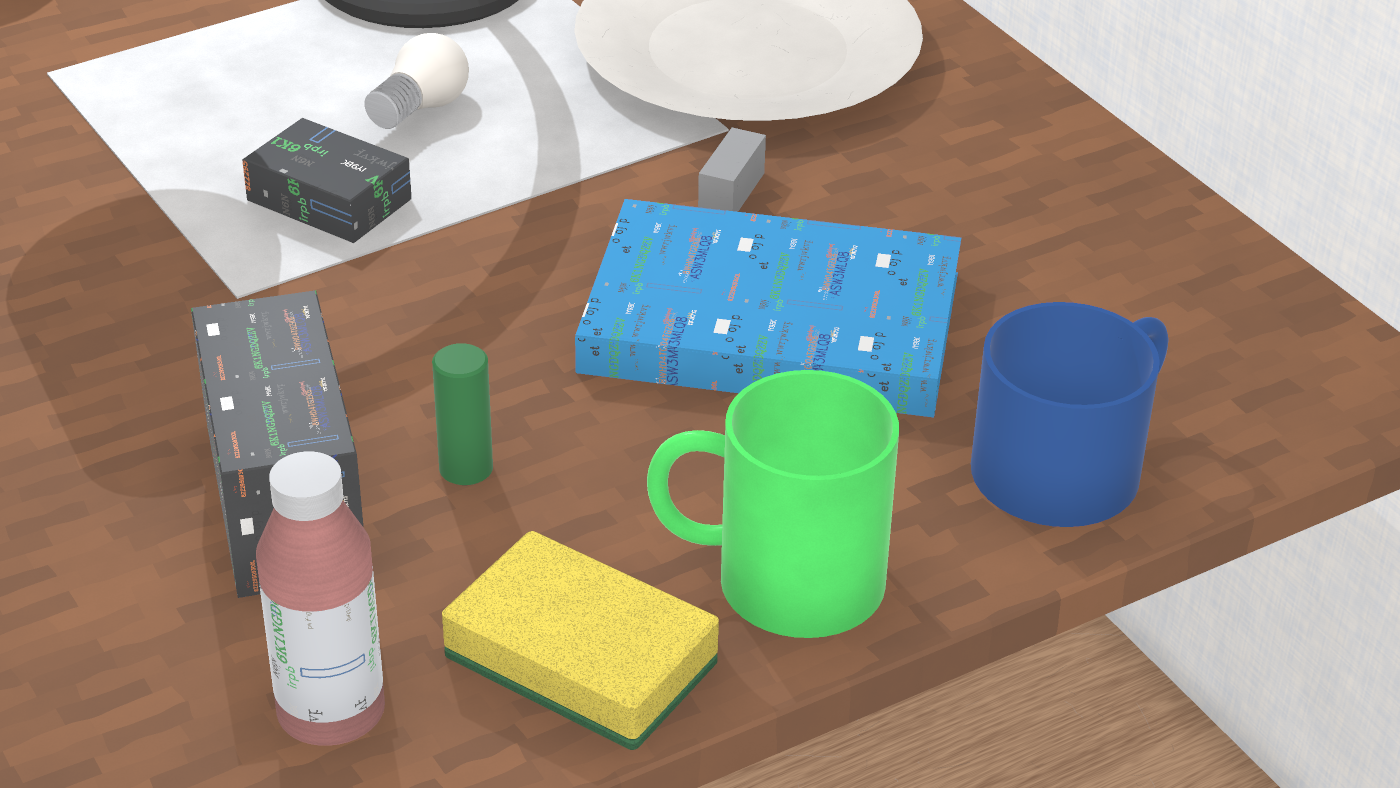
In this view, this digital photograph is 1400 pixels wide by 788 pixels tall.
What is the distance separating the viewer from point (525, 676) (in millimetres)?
1112

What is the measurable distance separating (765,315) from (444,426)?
0.198 m

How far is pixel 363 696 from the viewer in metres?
1.089

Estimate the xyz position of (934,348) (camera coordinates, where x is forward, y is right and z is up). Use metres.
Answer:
(1.293, 0.124, 0.024)

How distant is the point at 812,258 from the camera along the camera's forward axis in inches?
53.37

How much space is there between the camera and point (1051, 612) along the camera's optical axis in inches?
46.67

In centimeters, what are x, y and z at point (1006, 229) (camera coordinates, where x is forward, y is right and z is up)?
(142.5, 17.9, 9.6)

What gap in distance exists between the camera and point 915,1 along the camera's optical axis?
1632 mm

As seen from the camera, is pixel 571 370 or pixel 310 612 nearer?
pixel 310 612

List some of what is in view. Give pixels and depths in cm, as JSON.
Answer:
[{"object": "mug", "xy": [791, 522], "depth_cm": 111.3}, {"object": "book", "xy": [768, 302], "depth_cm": 132.3}]

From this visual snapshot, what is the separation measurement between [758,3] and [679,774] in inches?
26.38

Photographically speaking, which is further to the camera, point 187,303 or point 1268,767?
point 1268,767

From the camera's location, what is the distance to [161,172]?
145.4 cm

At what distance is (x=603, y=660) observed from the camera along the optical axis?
43.34 inches

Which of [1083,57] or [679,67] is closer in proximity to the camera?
[679,67]

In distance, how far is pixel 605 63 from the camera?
1530 mm

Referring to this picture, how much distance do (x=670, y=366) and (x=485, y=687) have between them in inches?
9.52

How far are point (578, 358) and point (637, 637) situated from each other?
23.5cm
